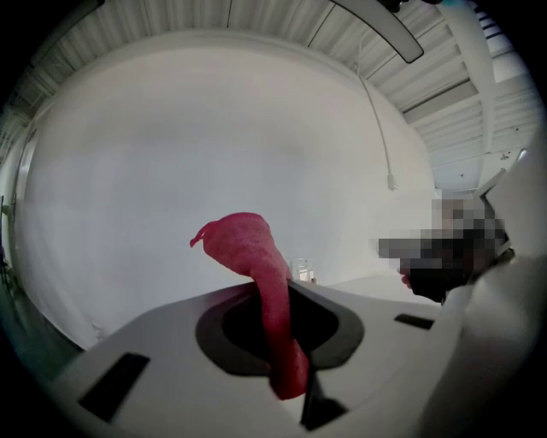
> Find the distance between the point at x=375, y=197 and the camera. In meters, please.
The camera sees the point at x=375, y=197 at a depth of 0.609 meters.
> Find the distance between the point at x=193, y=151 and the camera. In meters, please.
The camera sees the point at x=193, y=151 at a depth of 0.348 meters.
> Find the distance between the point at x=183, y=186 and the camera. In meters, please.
The camera sees the point at x=183, y=186 at a depth of 0.342 meters.
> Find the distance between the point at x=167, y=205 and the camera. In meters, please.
The camera sees the point at x=167, y=205 at a depth of 0.327 meters.
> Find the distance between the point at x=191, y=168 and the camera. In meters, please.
The camera sees the point at x=191, y=168 at a depth of 0.349 meters.
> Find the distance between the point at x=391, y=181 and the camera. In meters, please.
The camera sees the point at x=391, y=181 at a depth of 0.654 meters.
